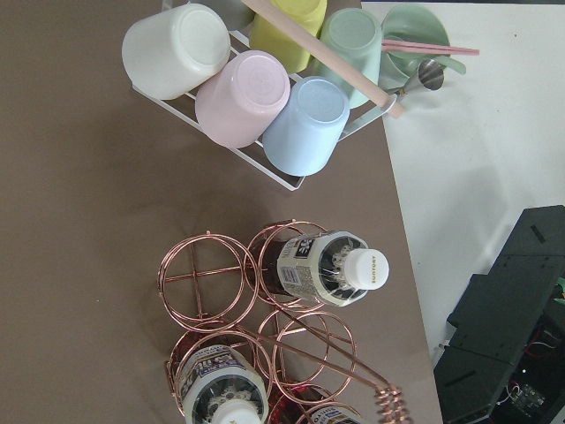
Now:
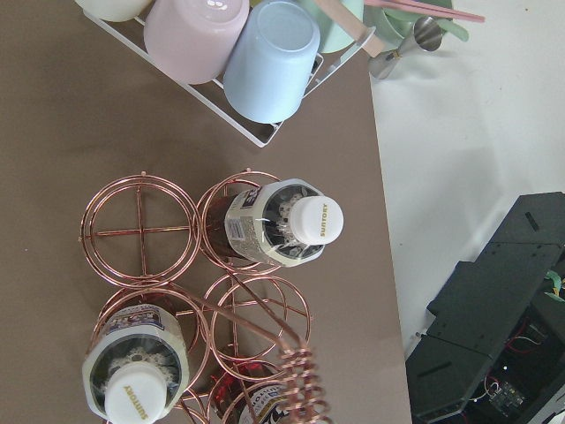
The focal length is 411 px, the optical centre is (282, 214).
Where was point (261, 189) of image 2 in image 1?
[313, 242]
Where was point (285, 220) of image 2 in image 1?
[338, 269]
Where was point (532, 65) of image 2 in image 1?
[526, 86]
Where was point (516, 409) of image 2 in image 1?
[538, 409]
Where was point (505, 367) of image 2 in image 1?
[524, 371]
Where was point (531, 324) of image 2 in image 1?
[545, 330]
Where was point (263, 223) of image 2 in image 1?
[319, 272]
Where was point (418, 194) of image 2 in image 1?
[430, 215]
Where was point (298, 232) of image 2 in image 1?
[353, 281]
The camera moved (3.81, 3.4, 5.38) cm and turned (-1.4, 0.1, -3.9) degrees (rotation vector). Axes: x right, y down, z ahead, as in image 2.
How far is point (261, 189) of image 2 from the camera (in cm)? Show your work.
In image 1: (313, 242)
Lens distortion: small
With the camera's turn undone = (313, 242) rotated by (1.4, -0.1, 3.9) degrees = (311, 234)
Shift in x = 311 - 261 = 50 px
Pixels from centre = 311 - 282 = 29 px
Depth = (focal length × move right - pixels from centre × move ahead) / shift = (411 × 3.81 - 29 × 5.38) / 50 = (1565.91 - 156.02) / 50 = 1409.89 / 50 = 28.2 cm
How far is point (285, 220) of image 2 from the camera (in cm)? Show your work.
In image 1: (338, 269)
Lens distortion: small
With the camera's turn undone = (338, 269) rotated by (1.4, -0.1, 3.9) degrees = (334, 262)
Shift in x = 334 - 285 = 49 px
Pixels from centre = 334 - 282 = 52 px
Depth = (focal length × move right - pixels from centre × move ahead) / shift = (411 × 3.81 - 52 × 5.38) / 49 = (1565.91 - 279.76) / 49 = 1286.15 / 49 = 26.2 cm
